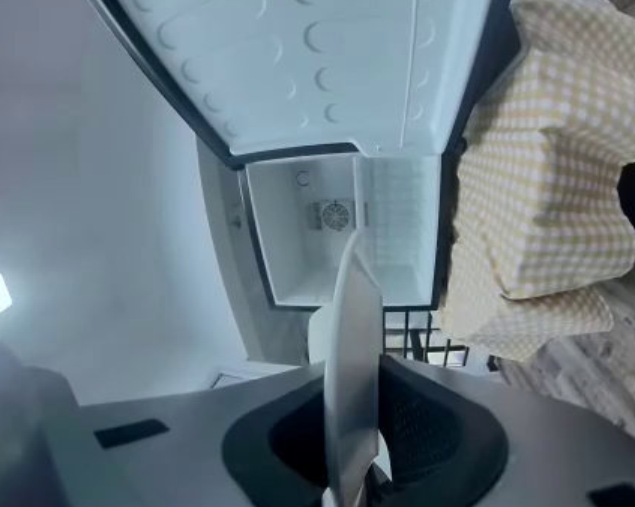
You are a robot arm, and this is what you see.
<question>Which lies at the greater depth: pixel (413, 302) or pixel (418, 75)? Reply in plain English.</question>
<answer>In this photo, of pixel (413, 302) and pixel (418, 75), the more distant one is pixel (413, 302).</answer>
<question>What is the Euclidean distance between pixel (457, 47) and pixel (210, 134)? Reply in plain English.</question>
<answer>distance from pixel (457, 47) to pixel (210, 134) is roughly 39.5 cm</answer>
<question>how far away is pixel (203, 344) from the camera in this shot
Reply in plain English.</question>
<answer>The z-distance from the camera to pixel (203, 344) is 223.2 cm.</answer>
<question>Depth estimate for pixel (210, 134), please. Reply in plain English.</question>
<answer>Pixel (210, 134) has a depth from the camera of 37.5 cm.</answer>
